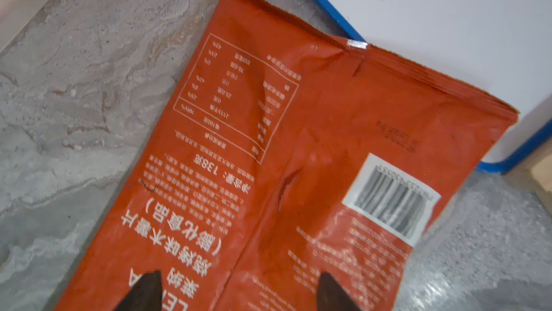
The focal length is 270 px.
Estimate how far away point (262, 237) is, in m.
0.18
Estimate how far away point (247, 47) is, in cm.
17.9
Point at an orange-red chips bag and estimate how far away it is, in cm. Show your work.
Location: (315, 146)
Opposite edges: (134, 167), (392, 307)
Span in the image = √((392 − 134)² + (307 − 167)²) = 294 px
True span ≈ 18.4 cm
Distance from the camera = focal length × true span / span in the image = 270 × 18.4 / 294 = 16.9 cm
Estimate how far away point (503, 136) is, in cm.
16.3
